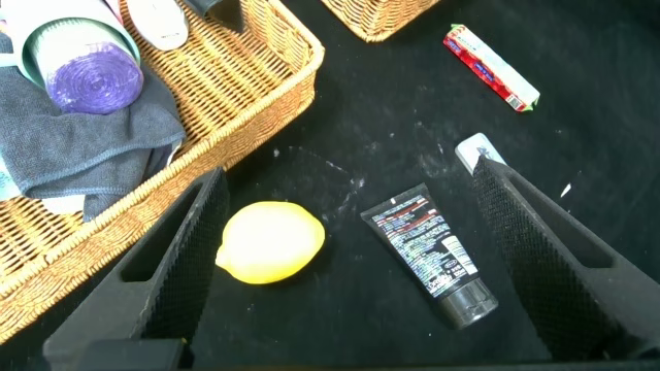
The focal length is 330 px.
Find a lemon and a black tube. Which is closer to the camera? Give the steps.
Lemon: at (273, 235), depth ≈ 25.6 cm
Black tube: at (406, 221), depth ≈ 31.6 cm
Depths: 25.6 < 31.6
Closer: lemon
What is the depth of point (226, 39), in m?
0.365
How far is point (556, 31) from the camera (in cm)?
45.2
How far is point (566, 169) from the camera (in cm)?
37.8
